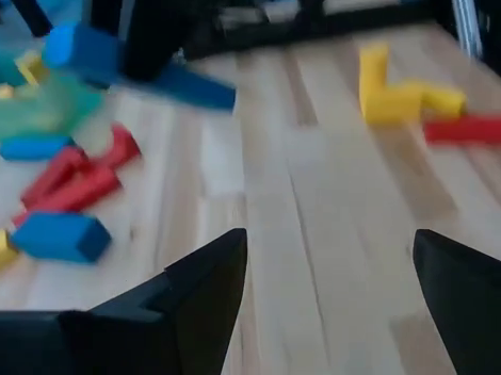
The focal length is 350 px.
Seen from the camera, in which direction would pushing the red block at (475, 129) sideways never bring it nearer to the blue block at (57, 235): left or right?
right

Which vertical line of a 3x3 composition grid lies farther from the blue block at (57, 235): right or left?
right

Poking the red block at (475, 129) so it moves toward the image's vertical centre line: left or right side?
right

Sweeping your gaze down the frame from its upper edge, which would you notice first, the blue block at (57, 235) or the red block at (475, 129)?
the red block

